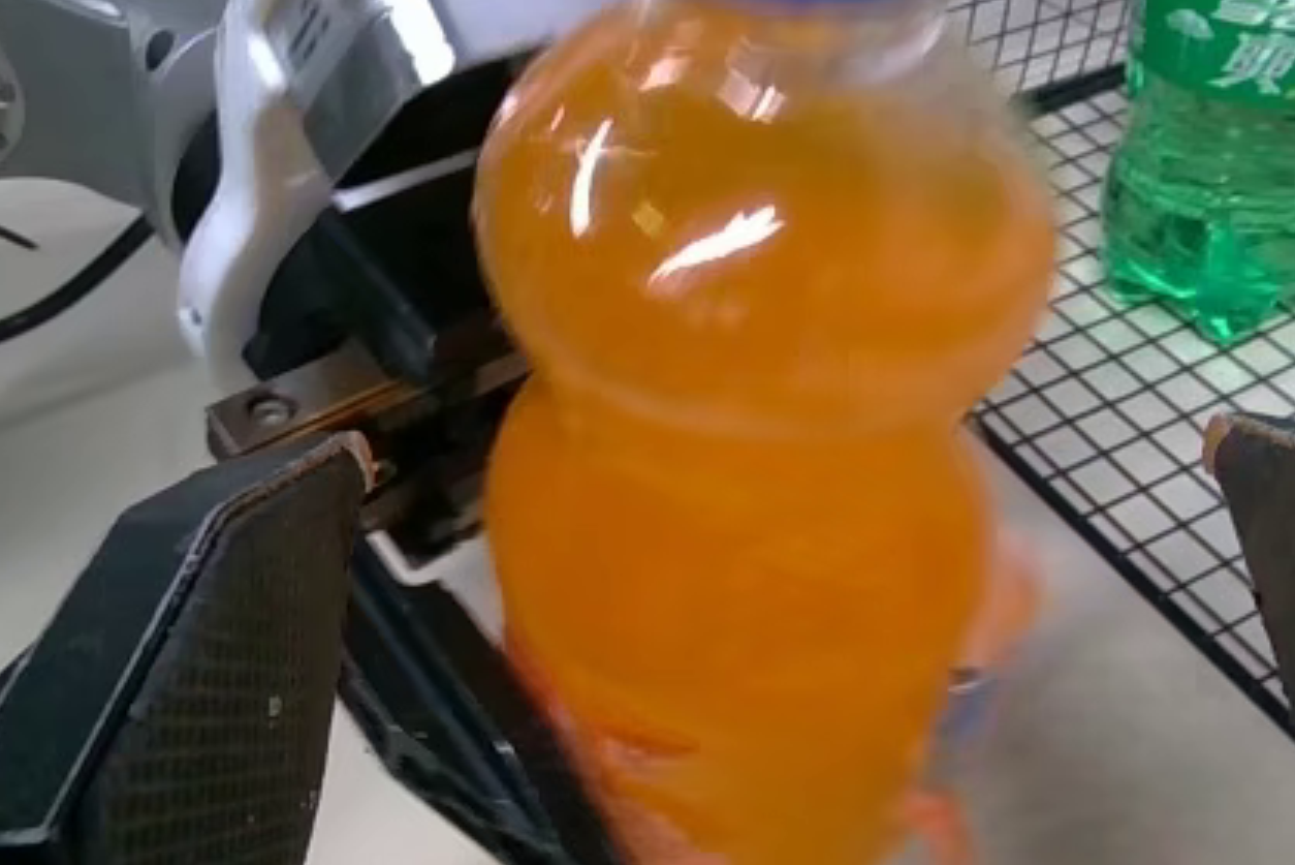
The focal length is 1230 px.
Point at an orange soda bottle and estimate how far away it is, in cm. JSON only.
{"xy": [766, 206], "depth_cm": 8.7}
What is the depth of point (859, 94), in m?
0.090
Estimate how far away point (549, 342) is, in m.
0.100
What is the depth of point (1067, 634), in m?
0.241
